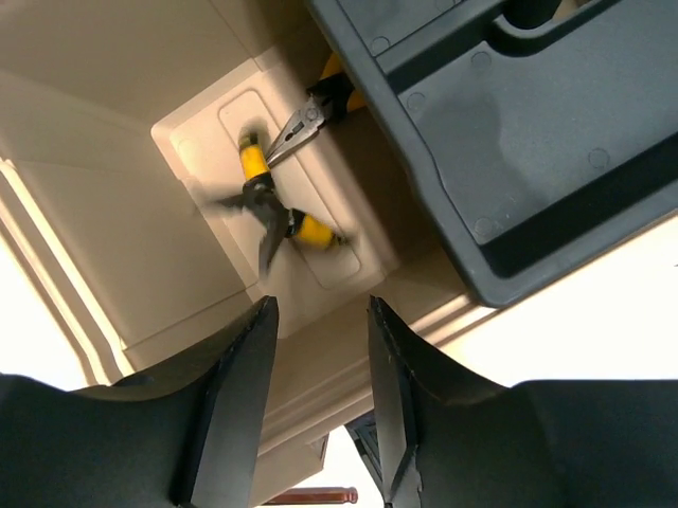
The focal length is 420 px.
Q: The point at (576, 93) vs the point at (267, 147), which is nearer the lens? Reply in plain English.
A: Of the point at (267, 147) and the point at (576, 93), the one nearer the lens is the point at (576, 93).
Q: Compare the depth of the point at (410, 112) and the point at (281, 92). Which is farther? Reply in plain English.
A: Measured from the camera, the farther of the point at (410, 112) and the point at (281, 92) is the point at (281, 92).
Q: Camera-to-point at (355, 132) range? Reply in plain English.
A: The z-distance from the camera to the point at (355, 132) is 30.9 cm.
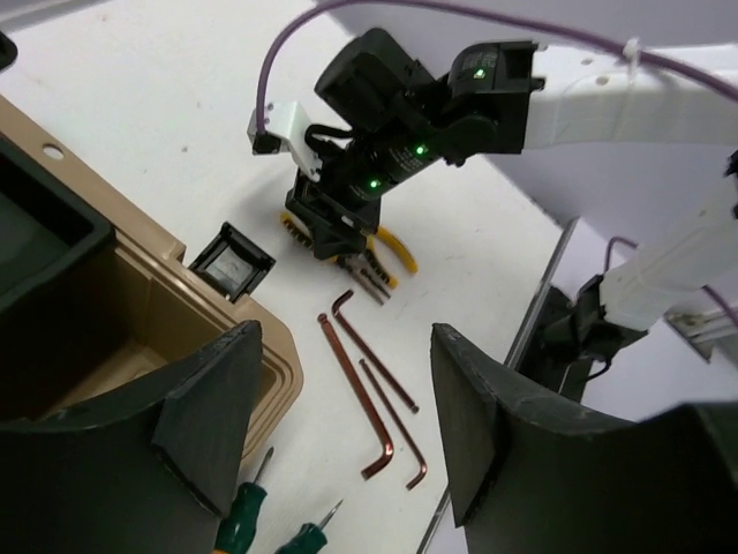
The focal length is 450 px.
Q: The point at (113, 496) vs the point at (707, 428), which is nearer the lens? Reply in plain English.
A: Of the point at (707, 428) and the point at (113, 496), the one nearer the lens is the point at (707, 428).
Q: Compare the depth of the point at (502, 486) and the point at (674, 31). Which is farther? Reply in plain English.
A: Measured from the camera, the farther of the point at (502, 486) and the point at (674, 31) is the point at (674, 31).
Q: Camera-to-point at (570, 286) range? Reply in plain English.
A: The z-distance from the camera to the point at (570, 286) is 72.9 cm.
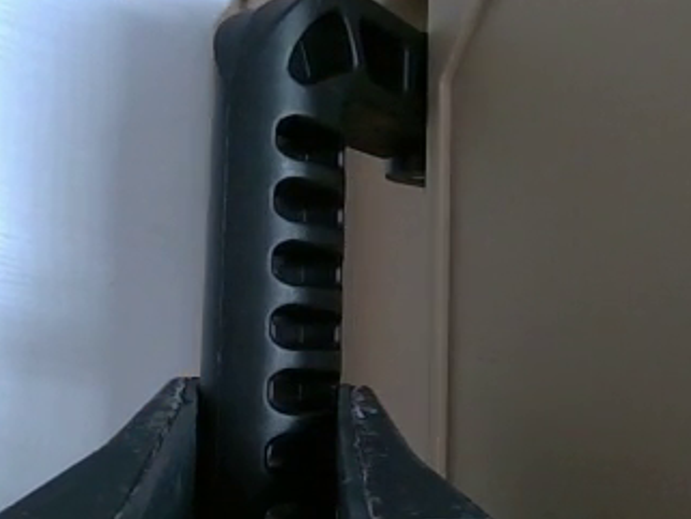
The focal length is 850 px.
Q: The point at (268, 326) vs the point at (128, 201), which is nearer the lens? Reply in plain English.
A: Of the point at (128, 201) and the point at (268, 326), the one nearer the lens is the point at (268, 326).
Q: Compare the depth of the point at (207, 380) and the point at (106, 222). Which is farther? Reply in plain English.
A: Measured from the camera, the farther of the point at (207, 380) and the point at (106, 222) is the point at (106, 222).
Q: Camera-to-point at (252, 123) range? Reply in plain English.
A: The z-distance from the camera to the point at (252, 123) is 13.5 cm.
